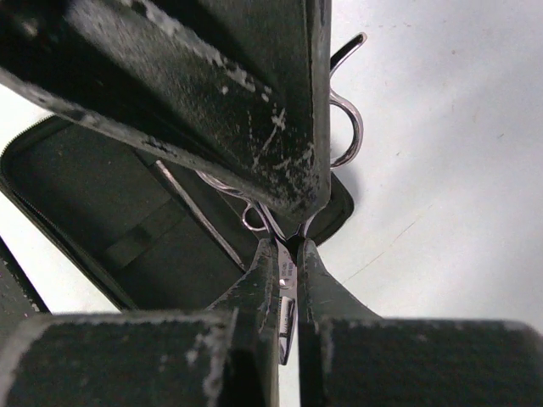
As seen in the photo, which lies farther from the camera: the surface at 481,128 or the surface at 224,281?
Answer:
the surface at 481,128
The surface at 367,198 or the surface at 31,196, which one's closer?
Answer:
the surface at 31,196
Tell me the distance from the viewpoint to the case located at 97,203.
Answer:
294 mm
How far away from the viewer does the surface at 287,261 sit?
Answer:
118 mm
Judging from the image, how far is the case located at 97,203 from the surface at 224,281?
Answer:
120 mm
